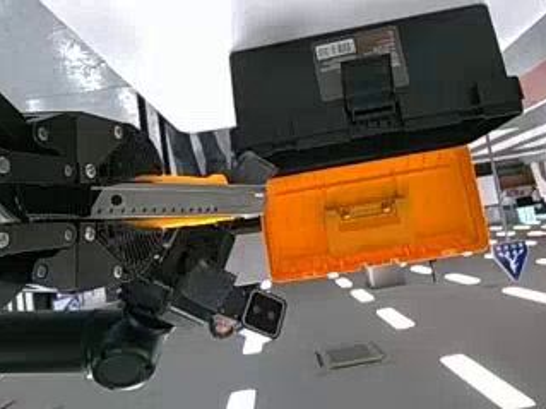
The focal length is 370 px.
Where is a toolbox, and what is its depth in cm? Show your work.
Position in the image: (447, 79)
Opposite edges: (237, 119), (504, 67)
Size in pixels = sqrt((504 - 237)**2 + (119 - 67)**2) = 272 px
Actual size ~ 32.8 cm
Distance = focal length * actual size / size in pixels = 370 * 32.8 / 272 = 44.6 cm
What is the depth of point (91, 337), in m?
0.45
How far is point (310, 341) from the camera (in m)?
5.13
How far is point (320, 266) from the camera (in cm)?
63.3
